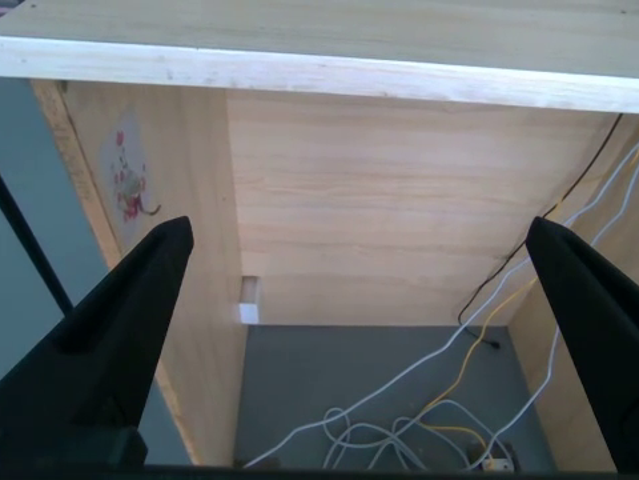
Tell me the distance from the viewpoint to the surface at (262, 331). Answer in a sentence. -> Along the camera's viewing axis, the surface at (262, 331) is 116.1 cm out.
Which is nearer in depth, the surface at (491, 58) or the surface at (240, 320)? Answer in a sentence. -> Looking at the surface at (491, 58) and the surface at (240, 320), the camera sits closer to the surface at (491, 58).
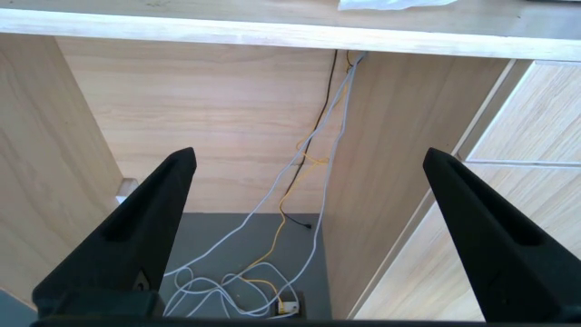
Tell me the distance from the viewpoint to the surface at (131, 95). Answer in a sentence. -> Along the camera's viewing axis, the surface at (131, 95) is 84.3 cm out.
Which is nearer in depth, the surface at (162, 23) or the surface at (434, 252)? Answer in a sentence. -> Looking at the surface at (162, 23) and the surface at (434, 252), the camera sits closer to the surface at (162, 23).
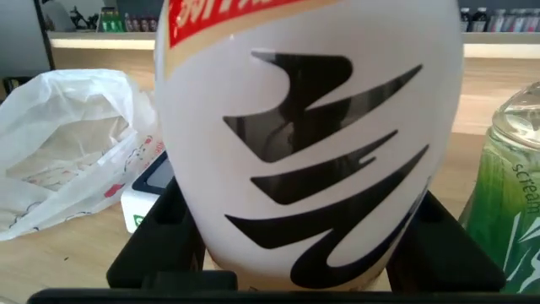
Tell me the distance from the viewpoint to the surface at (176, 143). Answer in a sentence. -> Along the camera's viewing axis, the surface at (176, 143) is 6.4 cm out.
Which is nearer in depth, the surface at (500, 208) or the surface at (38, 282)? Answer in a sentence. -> Looking at the surface at (500, 208) and the surface at (38, 282), the camera sits closer to the surface at (500, 208).
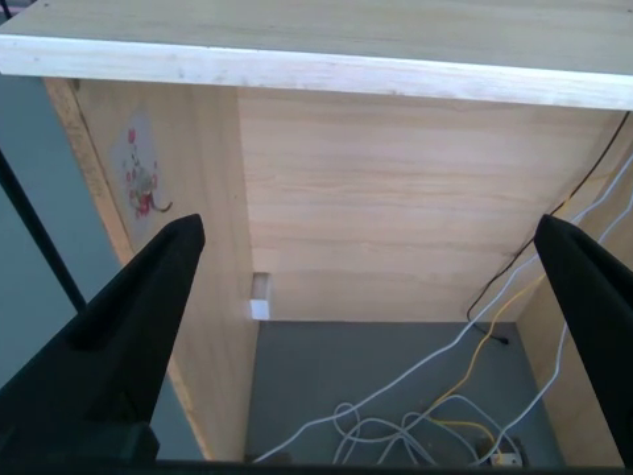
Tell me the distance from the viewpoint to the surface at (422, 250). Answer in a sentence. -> Along the camera's viewing axis, the surface at (422, 250) is 101.0 cm out.
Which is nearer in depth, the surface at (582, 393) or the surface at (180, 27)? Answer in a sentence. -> Looking at the surface at (582, 393) and the surface at (180, 27), the camera sits closer to the surface at (180, 27).
